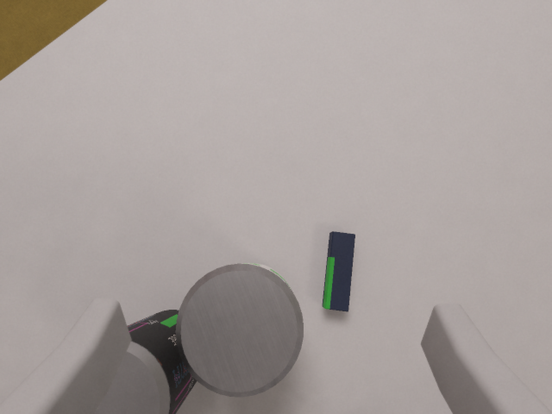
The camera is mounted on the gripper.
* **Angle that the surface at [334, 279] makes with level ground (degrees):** 0
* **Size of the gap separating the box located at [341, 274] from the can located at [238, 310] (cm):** 2.5
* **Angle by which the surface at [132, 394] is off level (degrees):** 0
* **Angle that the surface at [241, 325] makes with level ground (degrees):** 0
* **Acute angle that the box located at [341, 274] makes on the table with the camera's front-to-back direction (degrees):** 6
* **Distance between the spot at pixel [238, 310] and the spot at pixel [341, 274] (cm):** 12.0
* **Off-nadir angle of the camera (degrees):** 9
